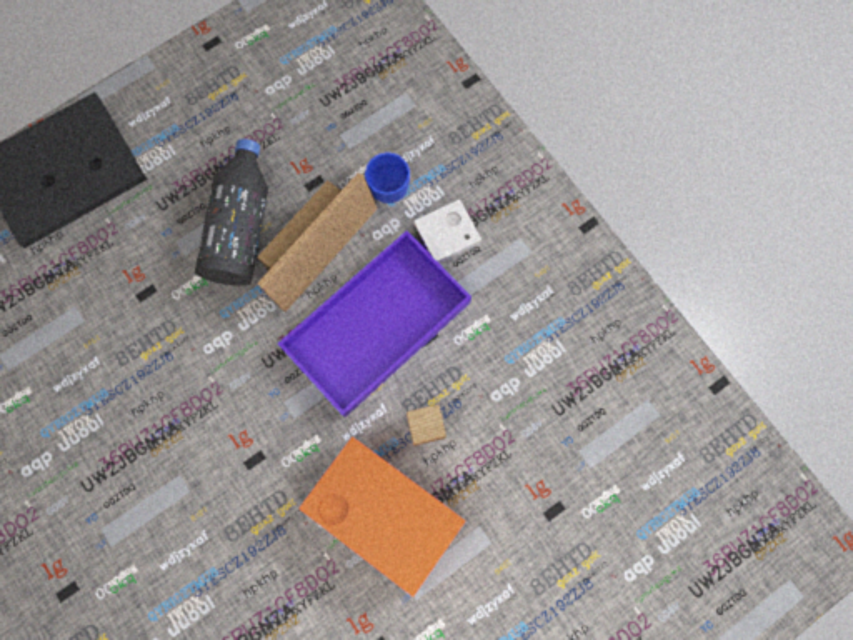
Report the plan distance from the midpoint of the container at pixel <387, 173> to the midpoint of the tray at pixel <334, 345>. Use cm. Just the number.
18.7
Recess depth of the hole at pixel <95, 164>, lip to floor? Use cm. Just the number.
1.0
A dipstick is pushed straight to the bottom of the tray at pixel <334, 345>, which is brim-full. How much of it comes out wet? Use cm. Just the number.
2.7
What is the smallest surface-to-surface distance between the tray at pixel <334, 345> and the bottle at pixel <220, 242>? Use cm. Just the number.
8.0
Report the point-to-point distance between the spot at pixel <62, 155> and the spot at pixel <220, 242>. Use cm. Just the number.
27.2
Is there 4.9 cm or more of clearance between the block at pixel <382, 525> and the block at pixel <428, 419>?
No
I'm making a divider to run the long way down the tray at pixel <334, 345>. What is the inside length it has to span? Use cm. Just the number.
20.0
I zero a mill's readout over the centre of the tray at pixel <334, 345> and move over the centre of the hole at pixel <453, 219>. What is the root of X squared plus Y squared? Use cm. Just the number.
16.5
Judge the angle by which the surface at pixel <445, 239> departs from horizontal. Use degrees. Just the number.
0
